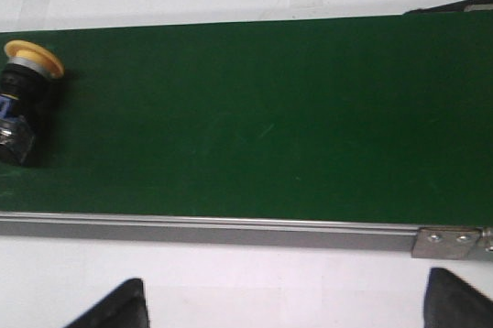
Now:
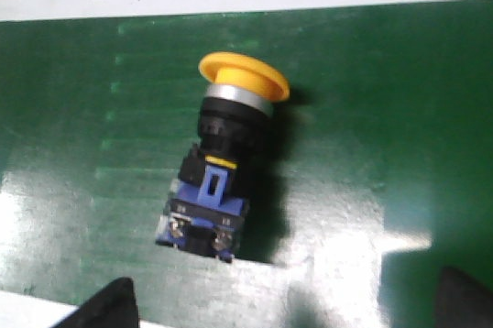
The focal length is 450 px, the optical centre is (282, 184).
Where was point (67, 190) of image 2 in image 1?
out of view
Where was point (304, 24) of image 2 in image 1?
[166, 31]
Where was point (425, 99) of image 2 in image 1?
[235, 71]
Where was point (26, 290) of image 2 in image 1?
out of view
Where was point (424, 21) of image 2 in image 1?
[236, 30]
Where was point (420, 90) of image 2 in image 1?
[232, 66]
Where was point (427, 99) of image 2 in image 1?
[236, 71]
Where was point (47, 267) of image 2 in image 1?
out of view
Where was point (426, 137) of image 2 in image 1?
[234, 91]
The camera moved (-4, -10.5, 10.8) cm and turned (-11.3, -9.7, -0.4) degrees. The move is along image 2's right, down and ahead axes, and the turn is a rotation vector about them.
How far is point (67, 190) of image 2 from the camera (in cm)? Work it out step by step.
In image 1: out of view, so can't triangulate
Estimated depth ≈ 23.9 cm
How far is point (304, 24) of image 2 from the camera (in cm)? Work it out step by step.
In image 1: (166, 31)
Lens distortion: small
Corrected for the turn = (166, 31) rotated by (11.3, 9.7, 0.4) degrees = (239, -71)
Shift in y = -71 - 24 = -95 px
Pixels from centre = -71 - 184 = -255 px
Depth = (focal length × move down - pixels from centre × move ahead) / shift = (450 × (-10.5) - (-255) × 10.8) / (-95) = (-4725 - (-2754)) / (-95) = -1971 / (-95) = 20.7 cm
